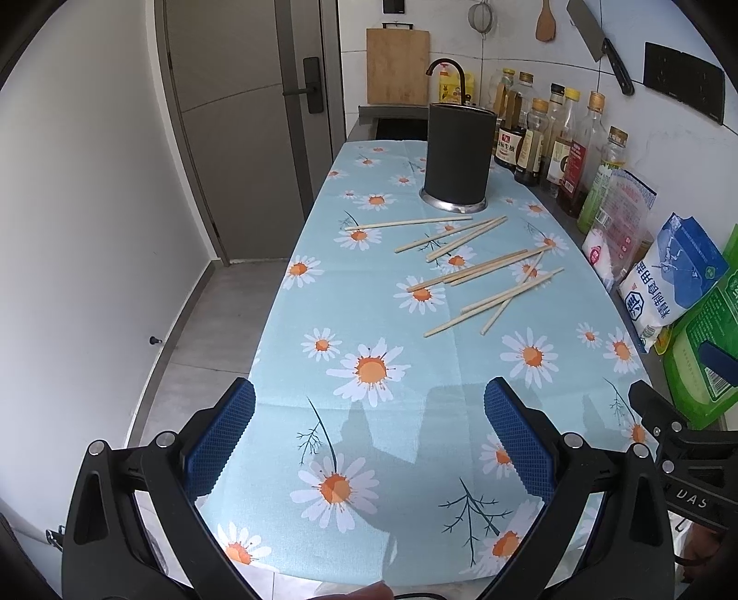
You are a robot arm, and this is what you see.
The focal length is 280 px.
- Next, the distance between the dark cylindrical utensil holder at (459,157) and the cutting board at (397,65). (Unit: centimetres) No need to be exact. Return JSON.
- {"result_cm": 89}
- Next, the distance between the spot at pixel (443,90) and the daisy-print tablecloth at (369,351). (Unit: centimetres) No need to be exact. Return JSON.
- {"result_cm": 114}
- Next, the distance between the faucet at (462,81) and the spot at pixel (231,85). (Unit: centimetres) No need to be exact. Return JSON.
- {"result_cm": 101}
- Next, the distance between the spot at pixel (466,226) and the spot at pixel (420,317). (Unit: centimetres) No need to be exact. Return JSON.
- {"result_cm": 19}
